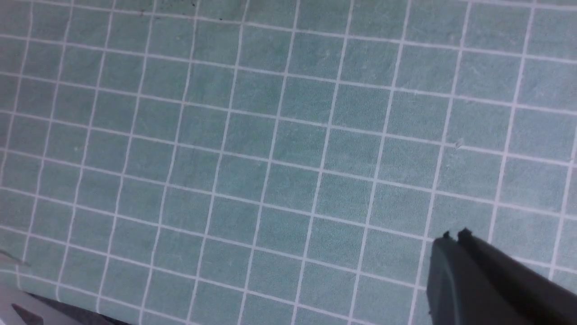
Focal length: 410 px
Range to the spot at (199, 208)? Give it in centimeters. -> 38.8 centimeters
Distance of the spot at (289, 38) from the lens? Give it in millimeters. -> 372 millimeters
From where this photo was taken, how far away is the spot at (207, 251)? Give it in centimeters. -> 38.4 centimeters
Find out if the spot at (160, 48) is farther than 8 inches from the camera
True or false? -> True
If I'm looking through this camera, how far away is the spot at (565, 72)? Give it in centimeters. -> 32.0 centimeters
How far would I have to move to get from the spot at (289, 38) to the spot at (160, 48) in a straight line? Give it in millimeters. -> 131 millimeters
